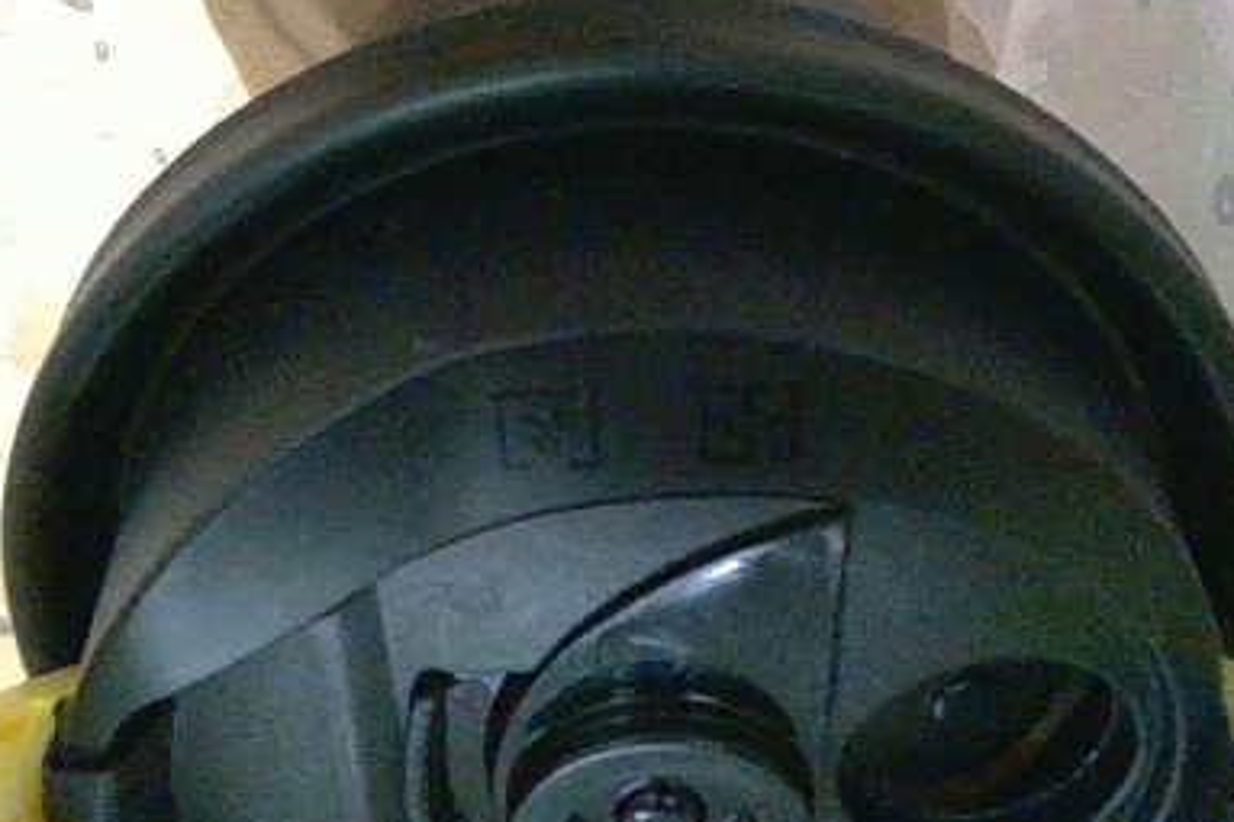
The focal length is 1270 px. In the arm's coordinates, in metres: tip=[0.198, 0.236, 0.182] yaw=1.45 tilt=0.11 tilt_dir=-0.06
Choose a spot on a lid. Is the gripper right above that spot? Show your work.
Lid: at (636, 446)
Going straight down, the gripper lands at: (640, 733)
Offset right in the picture ≈ 0.001 m
Offset up in the picture ≈ 0.036 m
Picture right, in the arm's axes = (cos(yaw), sin(yaw)) = (cos(1.45), sin(1.45)) = (0.121, 0.993)
Picture up, in the arm's axes = (-sin(yaw), cos(yaw)) = (-0.993, 0.121)
Move = offset right × picture right + offset up × picture up = 0.001 × (0.121, 0.993) + 0.036 × (-0.993, 0.121) = (-0.036, 0.005) m
New position = tip + move = (0.198, 0.236) + (-0.036, 0.005) = (0.162, 0.241) m
Distance to move = √((-0.036)² + 0.005²) = 0.036 m
Lined up (within 0.02 m)? 0.036 ≥ 0.02, so no
